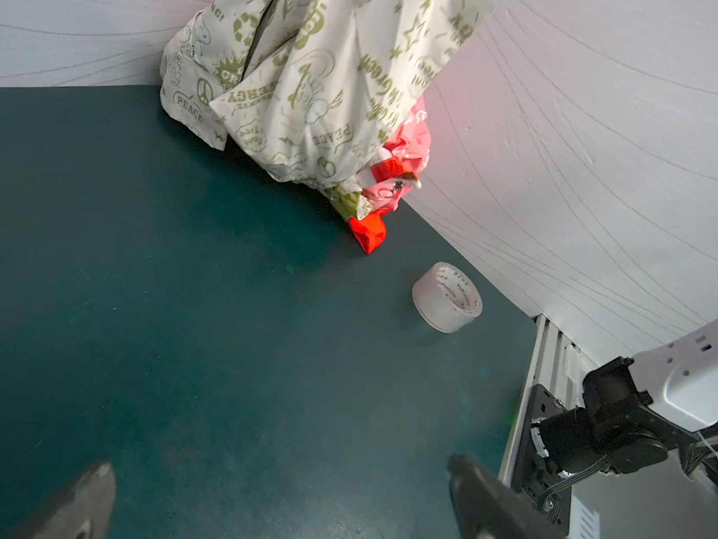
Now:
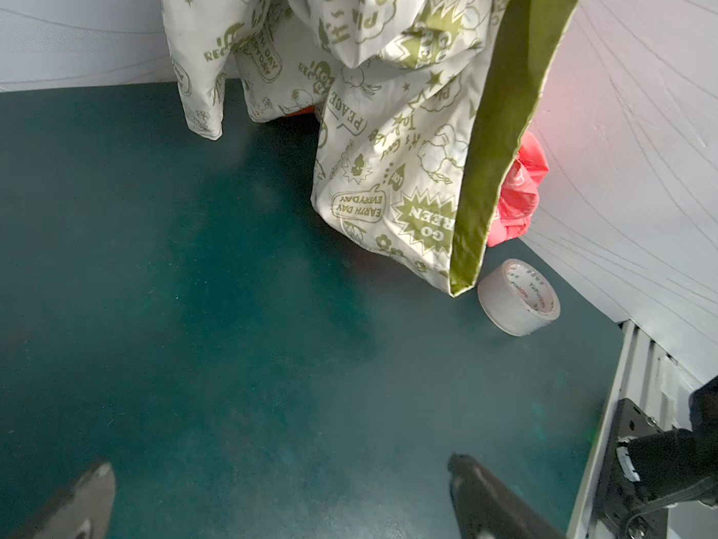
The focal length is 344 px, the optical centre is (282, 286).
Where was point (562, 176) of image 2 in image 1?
[481, 185]
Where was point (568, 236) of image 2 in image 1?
[490, 240]
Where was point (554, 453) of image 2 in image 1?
[479, 438]
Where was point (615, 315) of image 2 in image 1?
[529, 309]
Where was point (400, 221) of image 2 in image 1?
moved
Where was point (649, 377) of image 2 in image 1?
[557, 364]
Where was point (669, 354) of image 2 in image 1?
[573, 343]
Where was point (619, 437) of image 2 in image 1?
[532, 419]
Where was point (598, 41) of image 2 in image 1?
[506, 68]
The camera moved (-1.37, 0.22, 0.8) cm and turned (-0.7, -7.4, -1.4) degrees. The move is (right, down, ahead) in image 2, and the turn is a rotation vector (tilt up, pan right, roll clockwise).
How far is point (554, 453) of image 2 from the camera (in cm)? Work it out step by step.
Same point in image 1: (479, 438)
Lens distortion: small, but non-square pixels can throw off triangulation
Depth by eye ≈ 39.5 cm
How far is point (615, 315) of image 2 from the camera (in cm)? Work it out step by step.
Same point in image 1: (529, 309)
Lens distortion: small
With the camera's turn undone = (529, 309) rotated by (0.7, 7.4, 1.4) degrees = (603, 314)
Parallax in x = 603 - 615 = -12 px
Pixels from centre = 603 - 282 = 321 px
Depth = (focal length * move right - pixels from centre * move ahead) / parallax = (344 * (-1.37) - 321 * 0.8) / (-12) = (-471.28 - 256.8) / (-12) = -728.08 / (-12) = 60.7 cm
